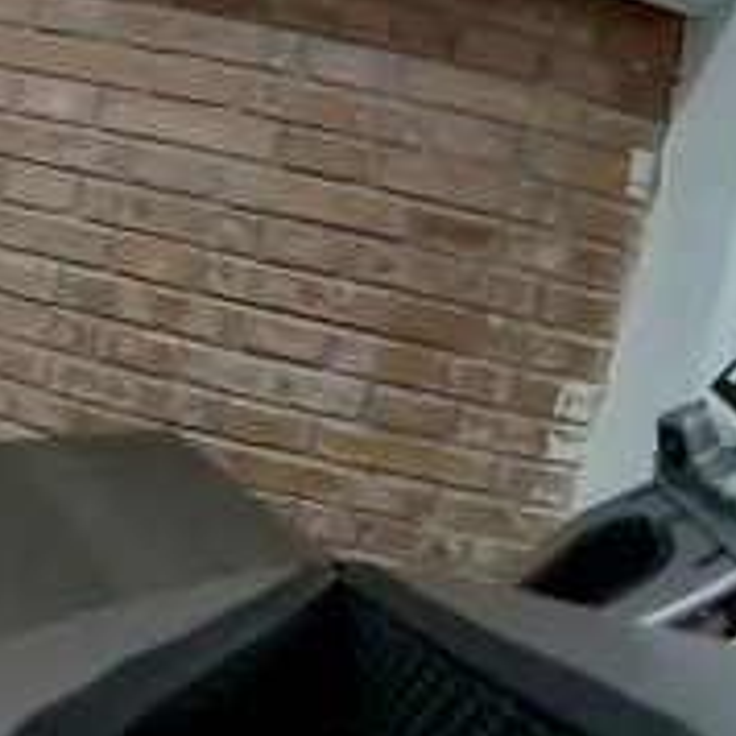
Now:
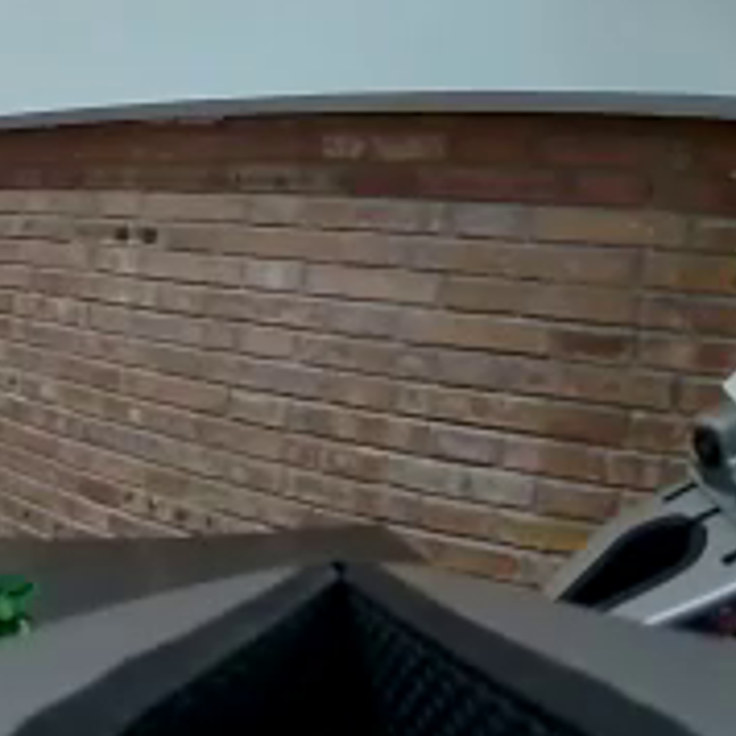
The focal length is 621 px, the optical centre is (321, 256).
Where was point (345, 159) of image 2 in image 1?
out of view
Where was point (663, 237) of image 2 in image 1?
[551, 121]
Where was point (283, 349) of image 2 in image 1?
[60, 199]
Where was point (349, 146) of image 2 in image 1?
out of view
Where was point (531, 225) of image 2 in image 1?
[401, 78]
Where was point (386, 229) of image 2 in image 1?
[216, 55]
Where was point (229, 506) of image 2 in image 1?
out of view
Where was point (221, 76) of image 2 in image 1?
out of view
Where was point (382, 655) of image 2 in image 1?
on the gripper
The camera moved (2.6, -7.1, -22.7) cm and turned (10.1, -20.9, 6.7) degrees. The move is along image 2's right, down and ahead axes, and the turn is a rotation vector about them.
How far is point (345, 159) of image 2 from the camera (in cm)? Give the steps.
Match in image 1: out of view, so can't triangulate
Estimated depth ≈ 105.8 cm
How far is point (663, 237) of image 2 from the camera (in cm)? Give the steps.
Match in image 1: (551, 121)
Lens distortion: too large to triangulate
Estimated depth ≈ 85.1 cm
